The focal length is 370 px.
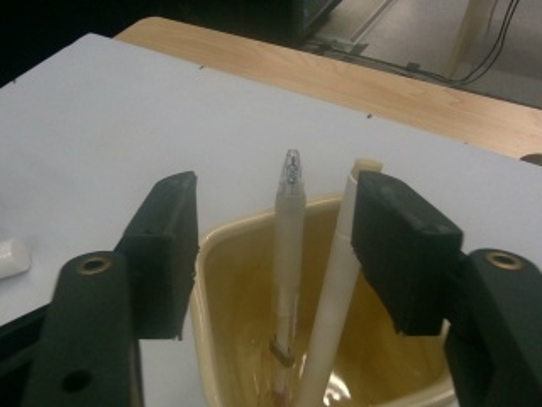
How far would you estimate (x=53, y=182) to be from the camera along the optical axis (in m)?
0.317

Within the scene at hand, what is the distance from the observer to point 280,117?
0.351 metres

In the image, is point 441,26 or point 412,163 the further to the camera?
point 441,26

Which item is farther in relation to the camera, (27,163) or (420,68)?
(420,68)

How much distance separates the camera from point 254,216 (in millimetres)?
148

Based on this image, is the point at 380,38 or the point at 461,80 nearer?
the point at 461,80

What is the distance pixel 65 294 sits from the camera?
63 mm

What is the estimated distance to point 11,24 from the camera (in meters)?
0.621

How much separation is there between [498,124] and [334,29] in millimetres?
1682

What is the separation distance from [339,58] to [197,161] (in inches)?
60.67

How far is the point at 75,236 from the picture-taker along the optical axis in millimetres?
278

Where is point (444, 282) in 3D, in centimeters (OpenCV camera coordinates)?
(3.6, 1.6, 7.8)

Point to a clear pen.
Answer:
[287,255]

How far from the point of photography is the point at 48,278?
257 millimetres

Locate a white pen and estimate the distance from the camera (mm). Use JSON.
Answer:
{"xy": [332, 312], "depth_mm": 152}

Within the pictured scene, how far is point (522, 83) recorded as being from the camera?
1.398 metres

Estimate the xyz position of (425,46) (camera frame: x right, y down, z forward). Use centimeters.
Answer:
(69.8, -70.8, 169.9)

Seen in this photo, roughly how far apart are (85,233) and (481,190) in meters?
0.305

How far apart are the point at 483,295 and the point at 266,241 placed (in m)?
0.098
